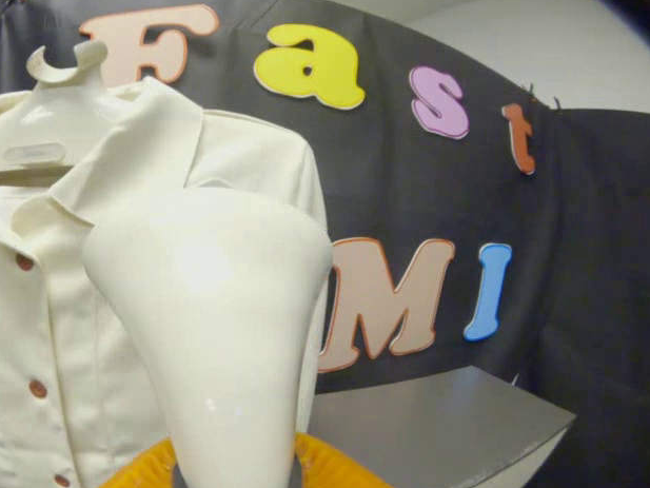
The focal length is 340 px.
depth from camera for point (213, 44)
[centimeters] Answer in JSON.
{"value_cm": 54.4}
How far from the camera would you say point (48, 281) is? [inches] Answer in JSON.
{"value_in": 6.2}
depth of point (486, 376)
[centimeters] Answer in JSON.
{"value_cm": 64.2}
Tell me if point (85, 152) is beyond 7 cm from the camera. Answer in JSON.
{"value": true}
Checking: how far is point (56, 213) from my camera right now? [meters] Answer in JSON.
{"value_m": 0.161}
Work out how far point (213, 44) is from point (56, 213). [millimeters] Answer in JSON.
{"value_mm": 576}
